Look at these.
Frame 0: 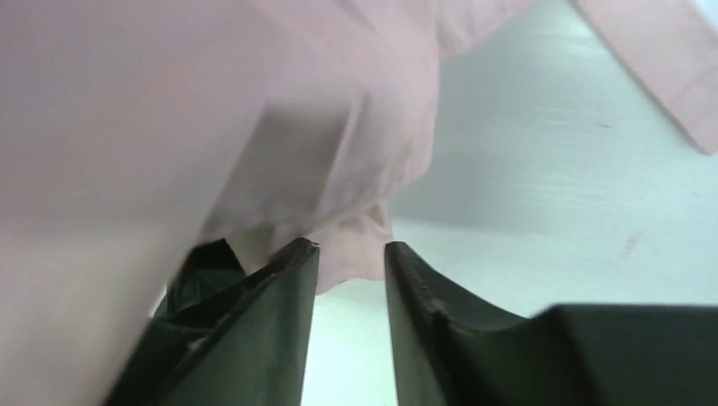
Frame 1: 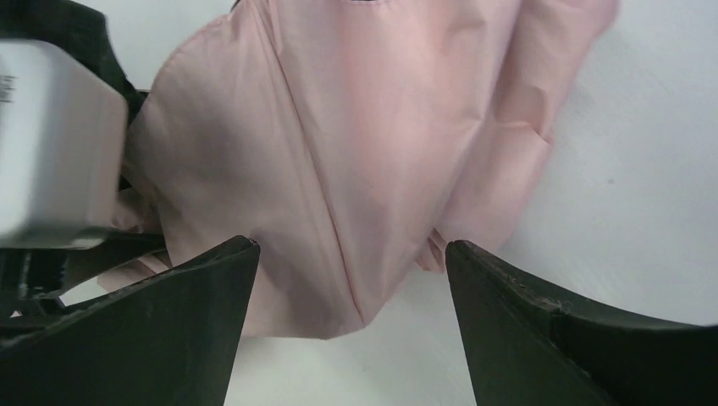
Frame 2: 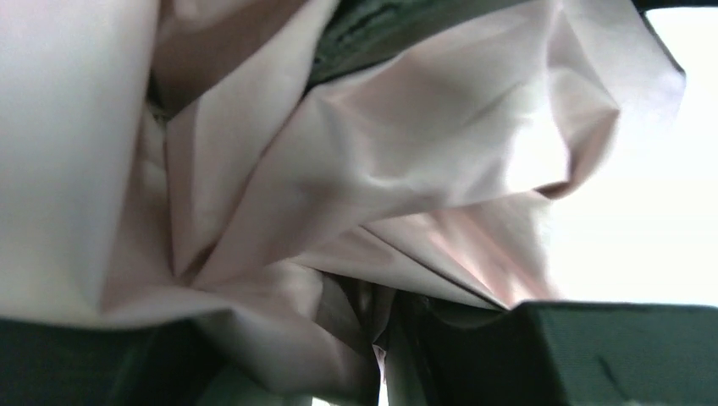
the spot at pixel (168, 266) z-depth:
2.8 inches
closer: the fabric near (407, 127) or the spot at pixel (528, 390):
The spot at pixel (528, 390)
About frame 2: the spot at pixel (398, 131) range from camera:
2.9 inches
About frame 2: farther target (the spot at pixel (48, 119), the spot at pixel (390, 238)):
The spot at pixel (390, 238)
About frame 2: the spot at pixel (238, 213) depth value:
2.9 inches
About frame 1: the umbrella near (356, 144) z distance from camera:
6.0 inches
